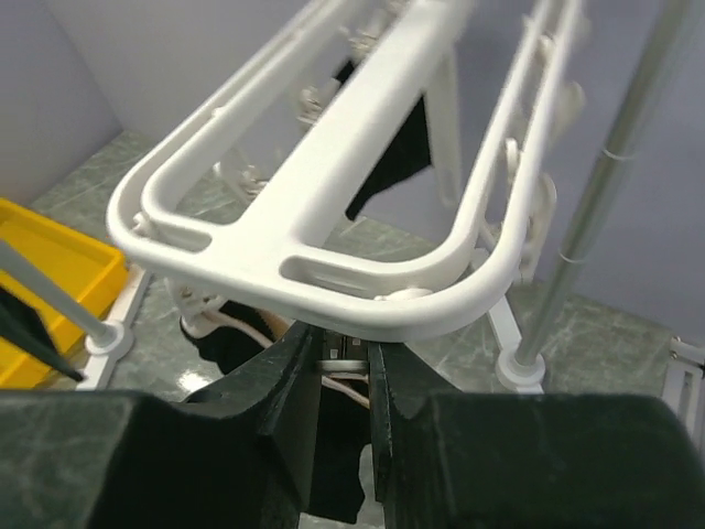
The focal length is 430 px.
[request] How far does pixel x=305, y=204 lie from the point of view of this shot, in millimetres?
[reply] Approx. 143 millimetres
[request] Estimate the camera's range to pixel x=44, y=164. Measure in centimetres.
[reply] Approx. 86.9 centimetres
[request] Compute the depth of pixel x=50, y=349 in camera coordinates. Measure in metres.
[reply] Approx. 0.262 metres
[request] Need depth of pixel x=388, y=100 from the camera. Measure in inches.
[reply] Approx. 6.9 inches
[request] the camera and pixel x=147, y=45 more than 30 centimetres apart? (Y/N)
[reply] Y
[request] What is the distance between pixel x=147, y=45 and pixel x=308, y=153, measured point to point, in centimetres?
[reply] Approx. 74.7 centimetres
